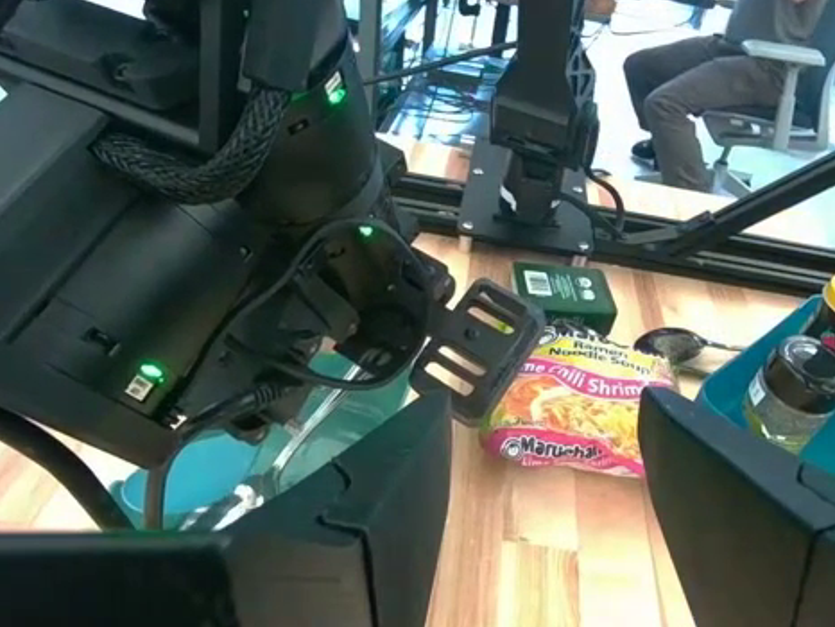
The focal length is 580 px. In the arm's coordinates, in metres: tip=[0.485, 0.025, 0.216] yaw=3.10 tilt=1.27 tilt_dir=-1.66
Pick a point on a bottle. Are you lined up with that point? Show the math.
Bottle: at (792, 380)
Spot straight below the gripper: below the picture
Error right in the picture ≈ 0.169 m
Error up in the picture ≈ 0.156 m
Picture right, in the arm's axes = (cos(yaw), sin(yaw)) = (cos(3.10), sin(3.10)) = (-0.999, 0.042)
Picture up, in the arm's axes = (-sin(yaw), cos(yaw)) = (-0.042, -0.999)
Move = error right · picture right + error up · picture up = 0.169 · (-0.999, 0.042) + 0.156 · (-0.042, -0.999) = (-0.175, -0.149) m
New position = tip + move = (0.485, 0.025) + (-0.175, -0.149) = (0.310, -0.124) m
Distance to move = √((-0.175)² + (-0.149)²) = 0.230 m
Lined up (within 0.02 m)? 0.230 ≥ 0.02, so no
